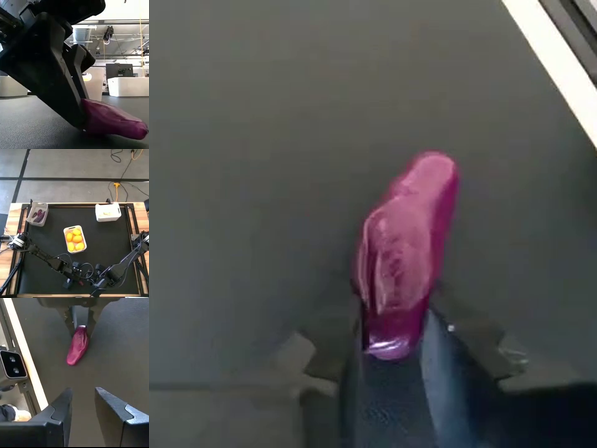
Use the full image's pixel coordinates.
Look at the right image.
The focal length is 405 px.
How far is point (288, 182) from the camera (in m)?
0.119
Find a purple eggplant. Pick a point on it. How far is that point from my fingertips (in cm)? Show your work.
Where the fingertips would meet: at (390, 298), depth ~ 11.0 cm
Purple eggplant: at (402, 243), depth ~ 9.5 cm
Ahead = object depth - fingertip depth = 9.5 - 11.0 = -1.5 cm
Right of the fingertips ~ 0.2 cm
Down from the fingertips ~ -1.5 cm
Total distance = sqrt(ahead**2 + right**2 + down**2) = sqrt((-1.5)**2 + 0.2**2 + (-1.5)**2) = 2.1 cm
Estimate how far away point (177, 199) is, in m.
0.114
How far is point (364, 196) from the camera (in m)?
0.121
